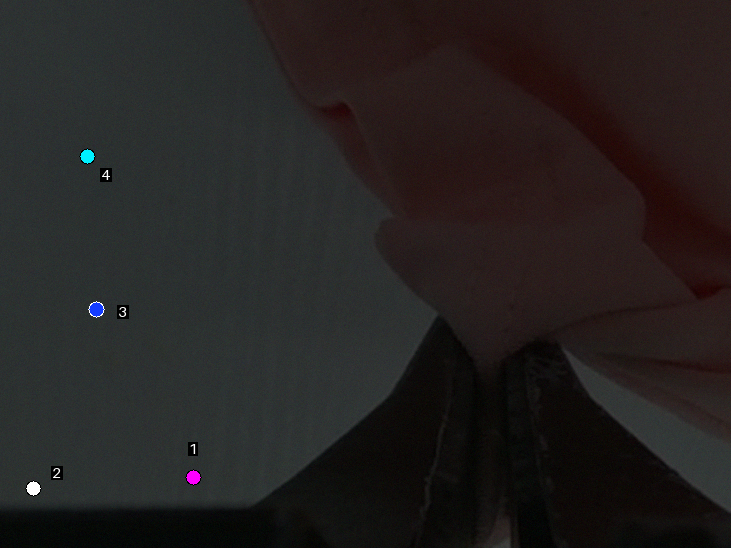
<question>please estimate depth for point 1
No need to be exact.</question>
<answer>Around 23 cm</answer>
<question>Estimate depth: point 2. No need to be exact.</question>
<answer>Around 24 cm</answer>
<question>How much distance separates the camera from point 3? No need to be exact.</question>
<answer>Around 22 cm</answer>
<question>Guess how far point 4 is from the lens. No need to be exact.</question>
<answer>Around 20 cm</answer>
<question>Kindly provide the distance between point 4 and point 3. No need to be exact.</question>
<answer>Around 3 cm</answer>
